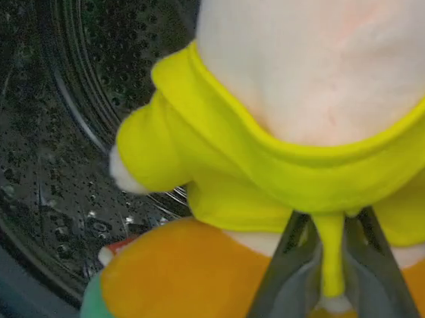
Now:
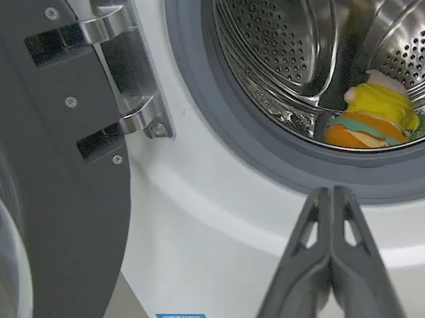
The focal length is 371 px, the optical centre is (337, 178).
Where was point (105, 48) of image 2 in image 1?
out of view
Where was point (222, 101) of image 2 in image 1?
out of view
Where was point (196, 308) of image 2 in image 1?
out of view
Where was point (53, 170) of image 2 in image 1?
out of view
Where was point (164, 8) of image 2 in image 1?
out of view
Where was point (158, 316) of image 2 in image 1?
out of view
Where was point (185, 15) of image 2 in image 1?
out of view
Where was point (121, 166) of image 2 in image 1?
out of view
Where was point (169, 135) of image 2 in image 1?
out of view
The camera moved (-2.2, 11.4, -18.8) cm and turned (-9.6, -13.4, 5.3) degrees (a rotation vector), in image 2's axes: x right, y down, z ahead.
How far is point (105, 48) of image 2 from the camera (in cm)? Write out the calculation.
Same point in image 1: out of view, so can't triangulate
Depth by eye ~ 29.4 cm
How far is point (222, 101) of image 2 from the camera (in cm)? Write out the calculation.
Same point in image 1: out of view, so can't triangulate
Depth by eye ~ 32.9 cm
